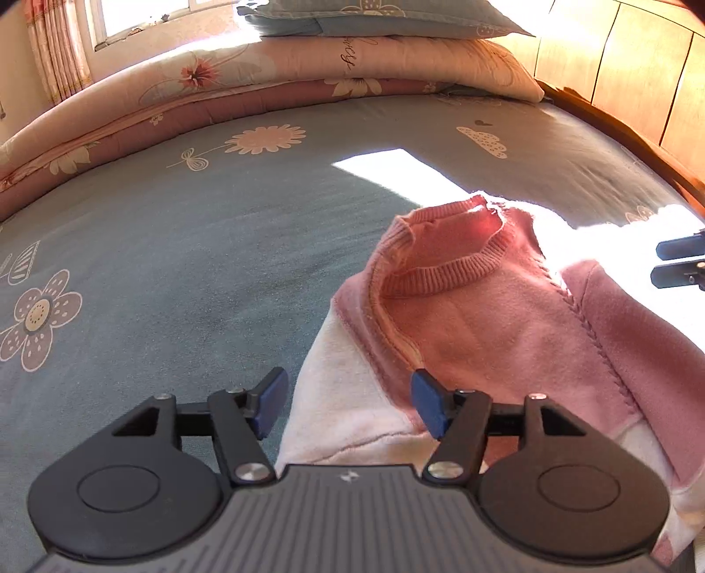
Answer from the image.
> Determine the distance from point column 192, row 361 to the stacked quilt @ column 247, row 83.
62.6 cm
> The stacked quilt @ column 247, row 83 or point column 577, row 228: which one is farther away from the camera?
the stacked quilt @ column 247, row 83
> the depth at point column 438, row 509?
4.8 cm
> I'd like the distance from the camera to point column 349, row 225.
36.0 cm
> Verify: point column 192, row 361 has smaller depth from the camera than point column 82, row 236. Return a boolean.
true
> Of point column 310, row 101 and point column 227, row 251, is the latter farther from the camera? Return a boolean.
false
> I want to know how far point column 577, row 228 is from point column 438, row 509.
44.2 cm
